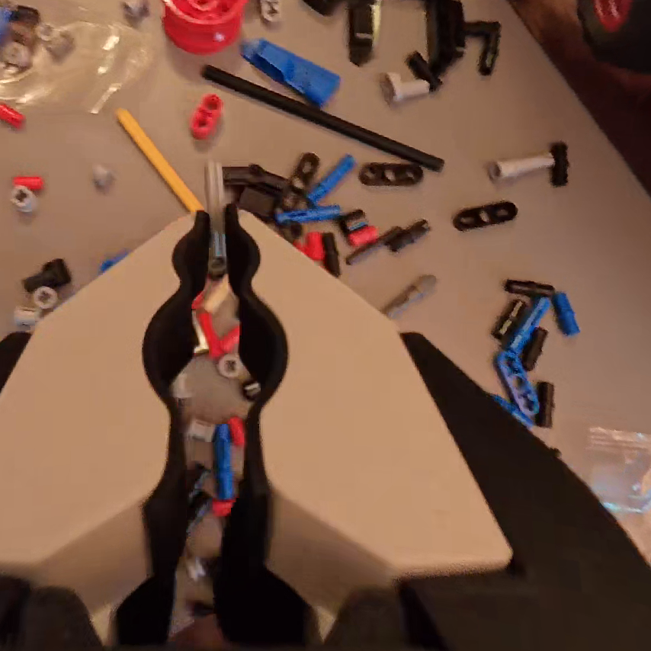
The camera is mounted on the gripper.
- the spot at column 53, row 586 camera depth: 6.1 centimeters
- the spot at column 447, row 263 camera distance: 23.7 centimeters
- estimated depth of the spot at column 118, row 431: 7.6 centimeters
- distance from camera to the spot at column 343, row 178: 22.8 centimeters
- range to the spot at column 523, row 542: 7.3 centimeters
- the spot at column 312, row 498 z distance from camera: 7.3 centimeters
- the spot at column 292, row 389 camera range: 8.6 centimeters
